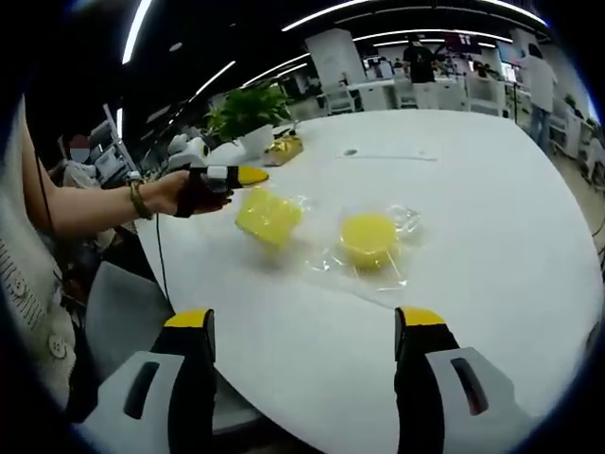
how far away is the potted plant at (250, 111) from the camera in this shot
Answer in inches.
27.1 in

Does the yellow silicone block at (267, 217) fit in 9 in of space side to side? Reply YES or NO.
YES

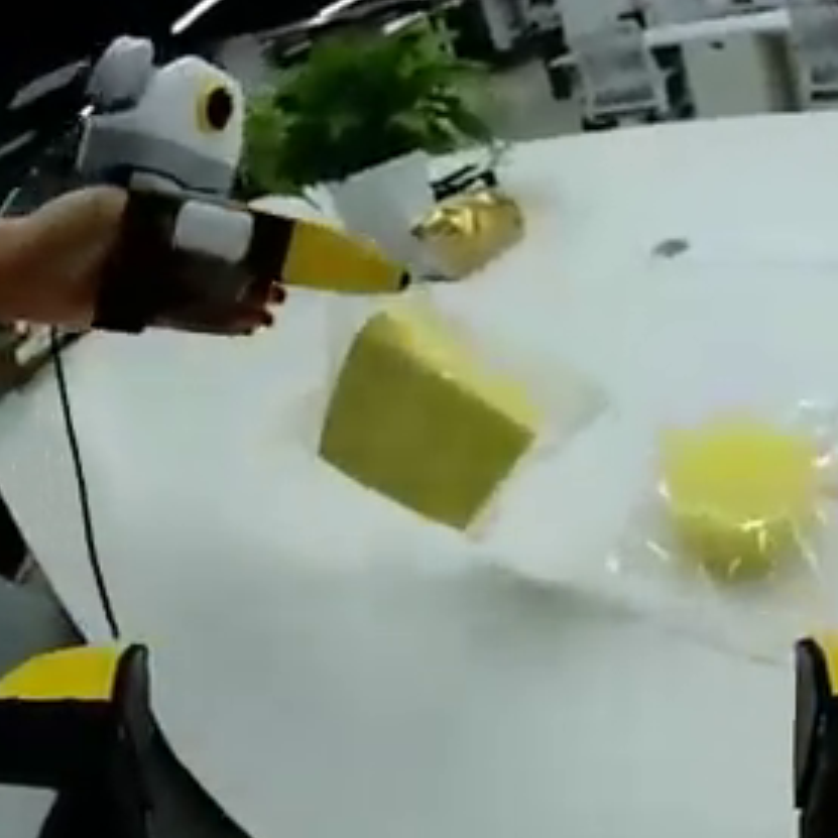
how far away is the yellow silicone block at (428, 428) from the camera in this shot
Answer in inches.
10.5 in

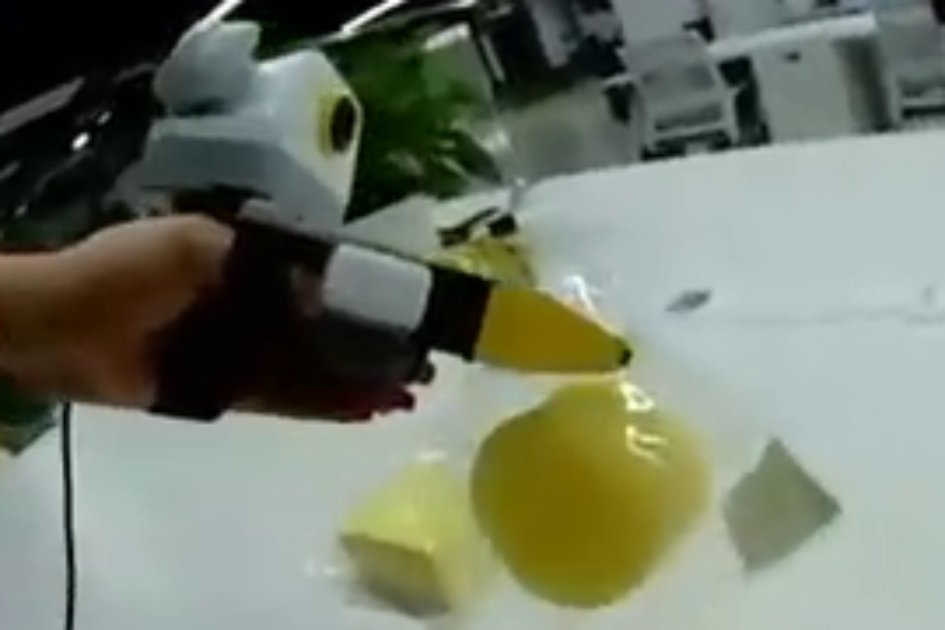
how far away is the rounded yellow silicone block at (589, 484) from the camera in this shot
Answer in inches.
9.8 in

